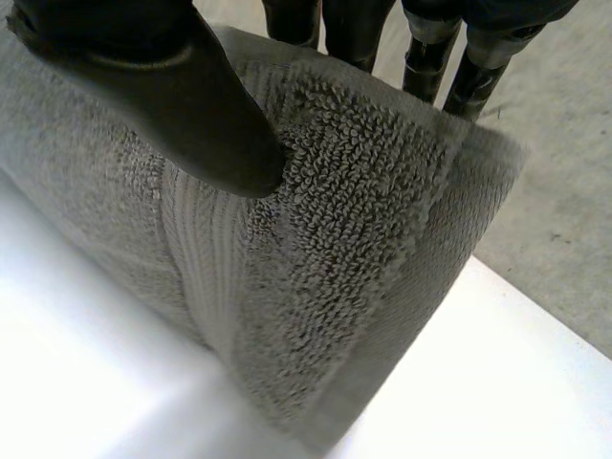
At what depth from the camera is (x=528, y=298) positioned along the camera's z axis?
62.9 cm

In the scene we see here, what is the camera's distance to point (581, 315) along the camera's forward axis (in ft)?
1.960

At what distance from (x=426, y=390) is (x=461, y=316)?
0.144 meters

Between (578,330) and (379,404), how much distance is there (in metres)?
0.429

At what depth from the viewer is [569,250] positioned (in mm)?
588

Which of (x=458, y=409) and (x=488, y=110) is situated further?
(x=488, y=110)

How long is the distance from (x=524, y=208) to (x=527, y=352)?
0.228 metres

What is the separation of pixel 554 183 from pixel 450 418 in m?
0.399

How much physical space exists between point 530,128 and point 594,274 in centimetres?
24.7

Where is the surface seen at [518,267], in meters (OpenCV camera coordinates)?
(0.365, 0.069, 0.633)

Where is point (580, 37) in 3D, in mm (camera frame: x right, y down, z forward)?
(391, -265, 525)

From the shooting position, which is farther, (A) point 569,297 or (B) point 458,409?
(A) point 569,297

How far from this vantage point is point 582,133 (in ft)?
1.791

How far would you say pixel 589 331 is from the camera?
1.956 feet

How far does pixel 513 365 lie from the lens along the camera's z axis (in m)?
0.489

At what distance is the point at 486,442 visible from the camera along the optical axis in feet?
1.308

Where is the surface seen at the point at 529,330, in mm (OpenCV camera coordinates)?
(337, 155, 556)

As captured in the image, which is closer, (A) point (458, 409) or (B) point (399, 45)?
(A) point (458, 409)

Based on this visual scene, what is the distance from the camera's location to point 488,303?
0.565m

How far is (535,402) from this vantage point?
1.511 ft
